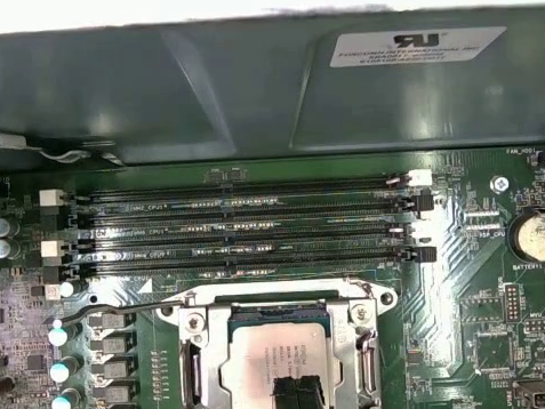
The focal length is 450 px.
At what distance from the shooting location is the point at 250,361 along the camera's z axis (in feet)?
0.61

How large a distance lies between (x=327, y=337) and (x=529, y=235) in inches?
3.79

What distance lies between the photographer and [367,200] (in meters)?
0.20

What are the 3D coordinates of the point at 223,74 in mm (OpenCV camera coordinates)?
(-11, -28, 100)

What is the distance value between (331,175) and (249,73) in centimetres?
10.3

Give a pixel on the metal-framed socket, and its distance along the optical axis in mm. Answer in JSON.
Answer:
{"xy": [198, 366], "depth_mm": 189}

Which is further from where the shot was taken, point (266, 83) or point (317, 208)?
point (317, 208)

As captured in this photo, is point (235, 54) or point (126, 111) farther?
point (126, 111)

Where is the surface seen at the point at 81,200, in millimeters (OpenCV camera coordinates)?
(-81, -2, 191)

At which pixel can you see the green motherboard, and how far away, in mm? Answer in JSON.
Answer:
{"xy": [464, 318], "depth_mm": 195}

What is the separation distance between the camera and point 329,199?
0.642ft

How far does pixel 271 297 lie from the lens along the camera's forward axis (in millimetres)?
194

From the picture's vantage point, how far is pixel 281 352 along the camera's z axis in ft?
0.61

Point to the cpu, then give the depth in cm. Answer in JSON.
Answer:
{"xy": [272, 349], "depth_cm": 18.6}

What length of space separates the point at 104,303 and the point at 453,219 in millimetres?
156

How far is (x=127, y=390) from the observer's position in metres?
0.19

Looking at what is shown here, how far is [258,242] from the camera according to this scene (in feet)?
0.64

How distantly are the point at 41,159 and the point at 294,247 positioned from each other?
110 mm

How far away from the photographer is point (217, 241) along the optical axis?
7.66 inches
